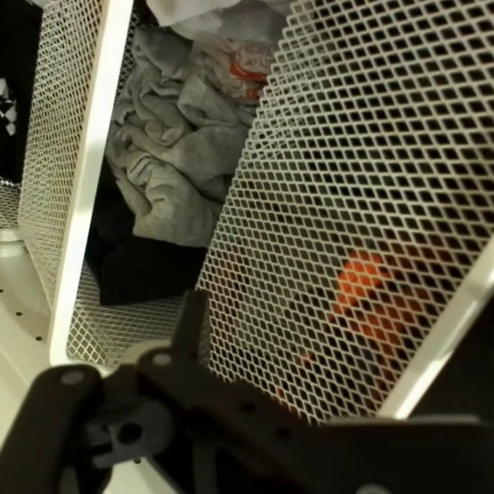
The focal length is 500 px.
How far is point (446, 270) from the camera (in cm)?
15.9
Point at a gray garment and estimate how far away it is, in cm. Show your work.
Position in the image: (179, 125)
Endpoints: (148, 237), (196, 68)
Span in the image = √((196 − 148)² + (237 − 68)²) = 176 px
Physical span ≈ 12.6 cm
Depth = focal length × physical span / span in the image = 500 × 12.6 / 176 = 35.8 cm
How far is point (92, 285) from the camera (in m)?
0.389
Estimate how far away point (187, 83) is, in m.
0.355
